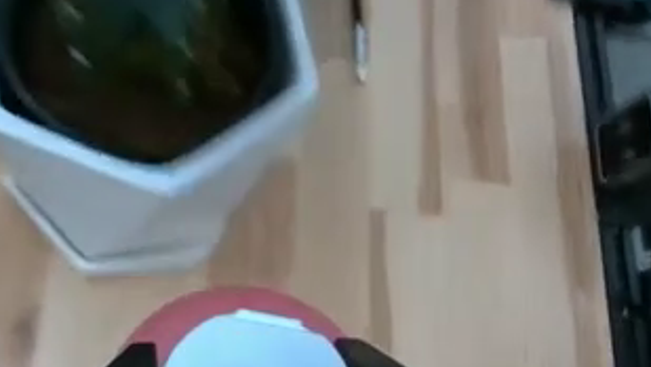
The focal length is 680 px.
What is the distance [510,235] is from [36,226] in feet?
0.902

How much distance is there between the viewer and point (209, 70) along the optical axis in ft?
0.906

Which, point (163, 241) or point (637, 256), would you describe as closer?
point (163, 241)

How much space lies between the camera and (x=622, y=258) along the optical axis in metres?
0.442

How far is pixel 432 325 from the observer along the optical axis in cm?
39.2

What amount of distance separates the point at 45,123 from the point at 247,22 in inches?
3.79

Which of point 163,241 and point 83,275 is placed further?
point 83,275

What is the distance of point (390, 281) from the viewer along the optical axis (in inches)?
15.60

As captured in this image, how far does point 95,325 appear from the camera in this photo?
339 millimetres

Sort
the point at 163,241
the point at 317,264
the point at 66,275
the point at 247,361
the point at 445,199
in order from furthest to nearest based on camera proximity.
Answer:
1. the point at 445,199
2. the point at 317,264
3. the point at 66,275
4. the point at 163,241
5. the point at 247,361

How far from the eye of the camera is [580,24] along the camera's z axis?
20.34 inches

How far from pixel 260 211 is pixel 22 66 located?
175mm

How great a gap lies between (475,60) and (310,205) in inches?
6.21

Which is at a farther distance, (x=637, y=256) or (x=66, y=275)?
(x=637, y=256)

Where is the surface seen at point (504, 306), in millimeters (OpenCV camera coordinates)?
(99, 71, 409)

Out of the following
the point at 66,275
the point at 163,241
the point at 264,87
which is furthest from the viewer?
the point at 66,275

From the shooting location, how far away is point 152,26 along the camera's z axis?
0.240m

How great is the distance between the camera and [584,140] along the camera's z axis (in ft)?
1.556

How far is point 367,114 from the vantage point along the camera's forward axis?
439mm

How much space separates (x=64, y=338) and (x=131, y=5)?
194mm

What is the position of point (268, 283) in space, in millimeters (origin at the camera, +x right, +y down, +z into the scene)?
(-32, 55, 375)

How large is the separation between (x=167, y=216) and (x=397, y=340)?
17.0 cm

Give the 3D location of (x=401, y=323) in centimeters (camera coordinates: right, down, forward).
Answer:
(4.1, 7.8, 38.7)
